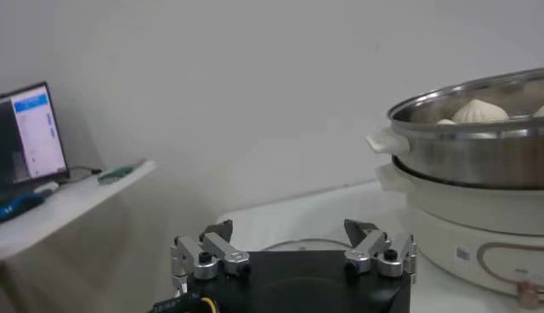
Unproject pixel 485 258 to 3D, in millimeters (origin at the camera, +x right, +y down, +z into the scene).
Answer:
(245, 114, 320)

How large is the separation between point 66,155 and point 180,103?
15.45 inches

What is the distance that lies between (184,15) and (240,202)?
0.50 metres

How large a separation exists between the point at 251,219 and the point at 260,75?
0.36 m

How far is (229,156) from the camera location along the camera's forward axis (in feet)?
2.48

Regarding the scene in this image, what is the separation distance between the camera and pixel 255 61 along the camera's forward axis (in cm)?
68.0

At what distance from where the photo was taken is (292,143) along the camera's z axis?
0.73 metres

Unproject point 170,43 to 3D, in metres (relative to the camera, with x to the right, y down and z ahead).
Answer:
(-0.259, -0.286, 0.690)

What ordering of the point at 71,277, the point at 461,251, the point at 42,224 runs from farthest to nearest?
the point at 71,277, the point at 42,224, the point at 461,251

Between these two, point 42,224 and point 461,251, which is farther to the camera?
point 42,224

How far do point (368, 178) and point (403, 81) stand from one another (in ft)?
0.83

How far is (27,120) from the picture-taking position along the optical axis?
744mm

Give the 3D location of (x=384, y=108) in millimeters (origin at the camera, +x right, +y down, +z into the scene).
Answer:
(268, -123, 679)

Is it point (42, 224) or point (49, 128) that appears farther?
point (49, 128)

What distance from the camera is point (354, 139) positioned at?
0.71 meters

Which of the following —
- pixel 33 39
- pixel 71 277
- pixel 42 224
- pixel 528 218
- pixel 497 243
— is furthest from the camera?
pixel 71 277

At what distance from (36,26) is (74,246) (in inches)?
25.50

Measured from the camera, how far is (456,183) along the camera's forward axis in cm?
31.5

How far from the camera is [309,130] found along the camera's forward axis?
2.342 ft

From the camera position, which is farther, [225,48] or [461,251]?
[225,48]

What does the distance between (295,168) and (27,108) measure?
2.422 ft

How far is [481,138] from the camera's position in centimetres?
27.9

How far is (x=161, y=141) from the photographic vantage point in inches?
30.15
